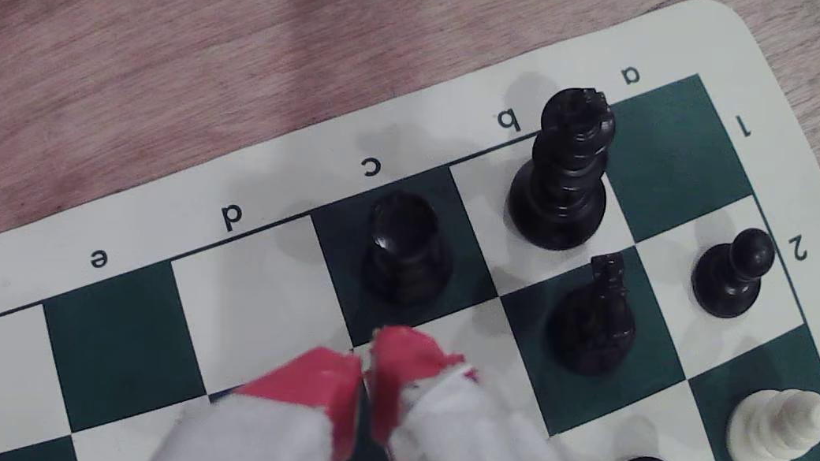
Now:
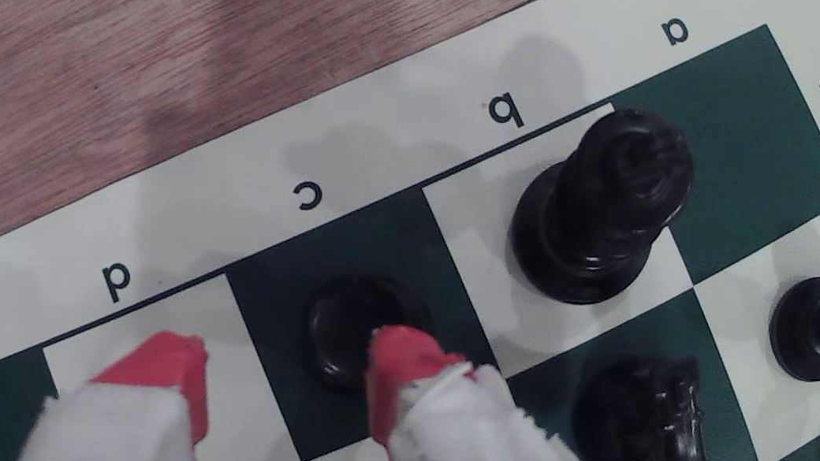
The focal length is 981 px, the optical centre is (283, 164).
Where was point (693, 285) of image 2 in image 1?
[635, 243]
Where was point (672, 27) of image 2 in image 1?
[628, 73]
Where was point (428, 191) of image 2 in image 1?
[453, 169]
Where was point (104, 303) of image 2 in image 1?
[221, 231]
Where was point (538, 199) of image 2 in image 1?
[526, 175]
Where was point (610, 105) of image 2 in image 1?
hidden
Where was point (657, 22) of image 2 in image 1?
[618, 69]
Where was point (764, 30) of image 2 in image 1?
[696, 77]
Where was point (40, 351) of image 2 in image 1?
[169, 264]
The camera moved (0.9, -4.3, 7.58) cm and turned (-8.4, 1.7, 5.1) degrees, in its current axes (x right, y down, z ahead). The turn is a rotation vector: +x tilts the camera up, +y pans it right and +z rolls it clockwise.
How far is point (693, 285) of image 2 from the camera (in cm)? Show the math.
In image 1: (635, 243)
Lens distortion: too large to triangulate
Depth by eye ≈ 15.6 cm
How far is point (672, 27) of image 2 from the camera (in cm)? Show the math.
In image 1: (628, 73)
Lens distortion: too large to triangulate
Depth by eye ≈ 16.8 cm
